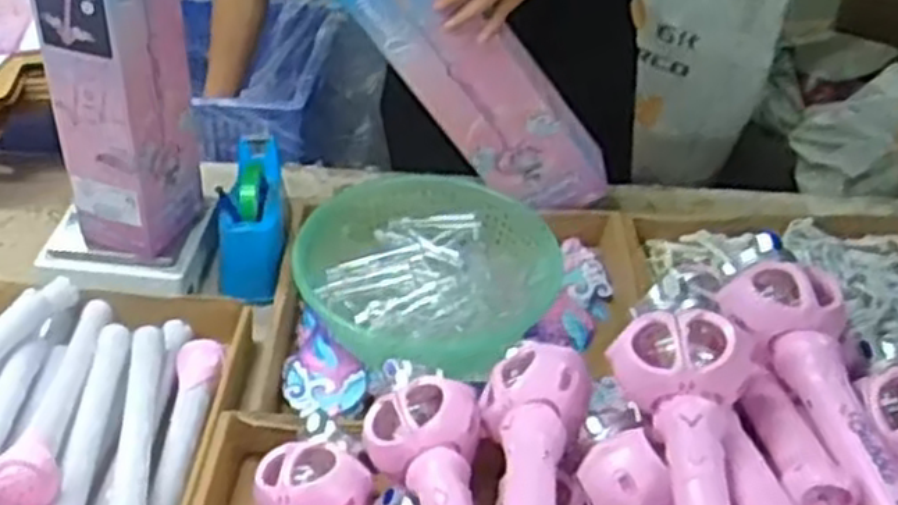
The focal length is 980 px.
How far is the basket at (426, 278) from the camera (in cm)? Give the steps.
Edge pixels: (293, 278), (563, 278)
Physical size ≈ 28.6 cm
Size in pixels = 563 - 293 = 270 px
Depth = focal length · physical size / size in pixels = 980 · 28.6 / 270 = 103.8 cm
